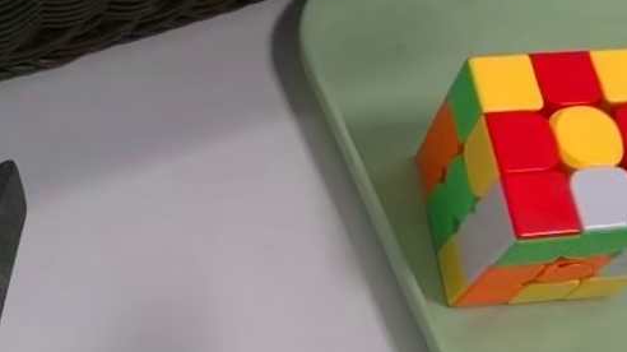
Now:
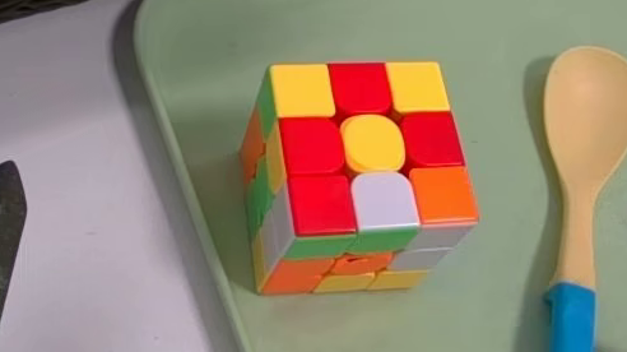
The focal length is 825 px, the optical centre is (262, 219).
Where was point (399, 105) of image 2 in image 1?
[610, 95]
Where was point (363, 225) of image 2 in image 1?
[587, 224]
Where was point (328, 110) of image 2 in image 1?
[535, 103]
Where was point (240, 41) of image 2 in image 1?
[408, 41]
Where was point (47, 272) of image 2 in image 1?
[226, 288]
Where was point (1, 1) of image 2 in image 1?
[164, 10]
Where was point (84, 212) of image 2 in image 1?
[259, 224]
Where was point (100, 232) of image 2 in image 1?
[276, 245]
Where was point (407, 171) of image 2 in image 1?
out of view
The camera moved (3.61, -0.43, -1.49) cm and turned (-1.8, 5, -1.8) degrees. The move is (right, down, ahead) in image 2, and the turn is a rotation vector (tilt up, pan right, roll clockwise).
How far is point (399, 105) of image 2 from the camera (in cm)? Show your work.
Same point in image 1: (610, 95)
Lens distortion: small
Corrected for the turn = (610, 95) rotated by (1.8, -5, 1.8) degrees = (533, 82)
Disparity in x = 533 - 399 = 134 px
Pixels from centre = 533 - 262 = 271 px
Depth = (focal length * move right - pixels from centre * move ahead) / disparity = (825 * 3.61 - 271 * (-1.49)) / 134 = (2978.25 - (-403.79)) / 134 = 3382.04 / 134 = 25.2 cm
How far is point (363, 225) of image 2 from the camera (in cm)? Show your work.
Same point in image 1: (587, 224)
Lens distortion: small
Corrected for the turn = (587, 224) rotated by (1.8, -5, 1.8) degrees = (507, 207)
Disparity in x = 507 - 363 = 144 px
Pixels from centre = 507 - 262 = 245 px
Depth = (focal length * move right - pixels from centre * move ahead) / disparity = (825 * 3.61 - 245 * (-1.49)) / 144 = (2978.25 - (-365.05)) / 144 = 3343.3 / 144 = 23.2 cm
